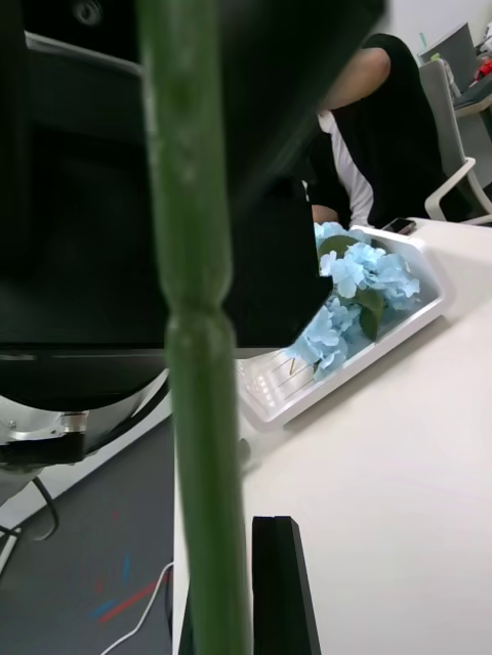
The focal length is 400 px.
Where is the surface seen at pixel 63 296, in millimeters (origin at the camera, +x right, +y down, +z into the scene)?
(-34, -6, 77)

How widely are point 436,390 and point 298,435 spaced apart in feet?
0.673

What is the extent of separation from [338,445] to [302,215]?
48.0 centimetres

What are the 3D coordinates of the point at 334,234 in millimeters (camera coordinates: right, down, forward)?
(164, -165, 703)

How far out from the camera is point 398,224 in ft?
3.126

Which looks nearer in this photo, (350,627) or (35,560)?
(350,627)

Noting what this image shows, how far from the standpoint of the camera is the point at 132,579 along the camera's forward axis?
1708mm

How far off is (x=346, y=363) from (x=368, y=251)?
0.184 metres

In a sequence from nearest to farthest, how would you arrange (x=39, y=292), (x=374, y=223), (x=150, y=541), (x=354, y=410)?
1. (x=39, y=292)
2. (x=354, y=410)
3. (x=374, y=223)
4. (x=150, y=541)

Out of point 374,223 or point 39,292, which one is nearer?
point 39,292

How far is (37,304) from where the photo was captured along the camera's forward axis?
7.5 cm

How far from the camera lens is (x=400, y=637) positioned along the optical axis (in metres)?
0.329

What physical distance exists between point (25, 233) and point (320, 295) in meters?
0.069

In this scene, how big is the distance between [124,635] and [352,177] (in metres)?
1.804

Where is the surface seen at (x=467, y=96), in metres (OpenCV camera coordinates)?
(0.904, -0.928, 1.587)

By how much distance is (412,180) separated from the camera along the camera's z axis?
1103 millimetres

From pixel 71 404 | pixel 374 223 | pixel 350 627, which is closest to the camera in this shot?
pixel 71 404

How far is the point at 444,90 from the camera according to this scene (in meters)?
1.141

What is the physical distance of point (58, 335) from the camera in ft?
0.253

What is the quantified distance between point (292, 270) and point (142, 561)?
6.579 feet

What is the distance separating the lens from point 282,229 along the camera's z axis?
0.107m

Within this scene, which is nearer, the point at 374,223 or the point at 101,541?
the point at 374,223

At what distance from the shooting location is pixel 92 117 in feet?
0.273
